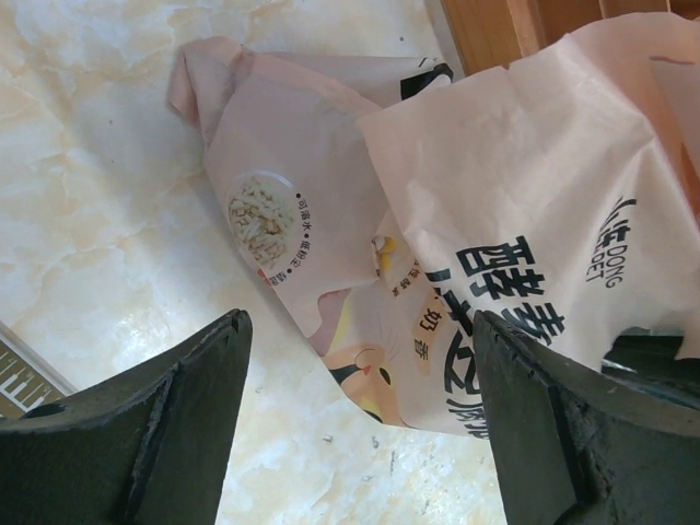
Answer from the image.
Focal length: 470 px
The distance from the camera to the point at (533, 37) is 34.3cm.
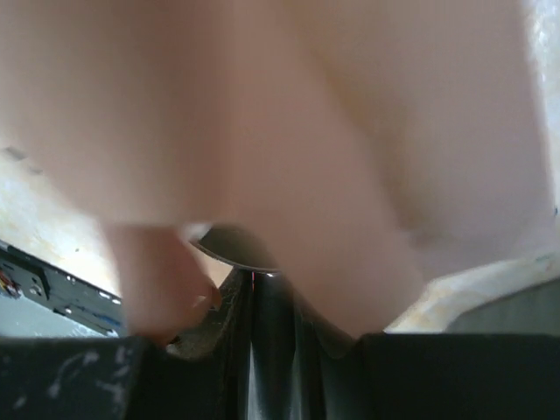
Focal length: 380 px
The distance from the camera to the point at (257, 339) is 10.3cm.
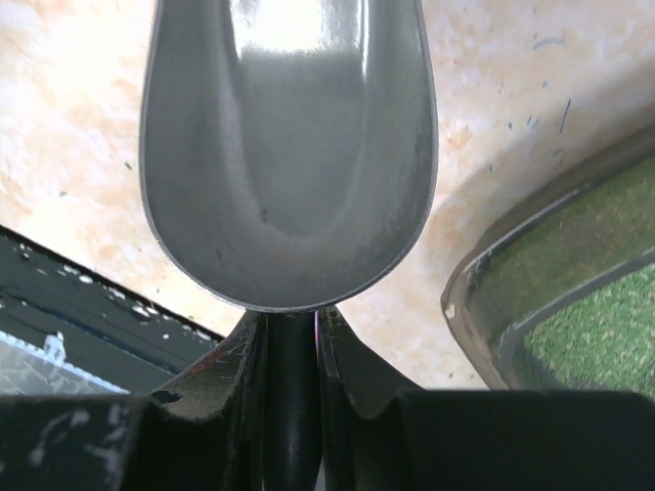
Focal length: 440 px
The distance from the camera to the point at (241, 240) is 13.6cm.
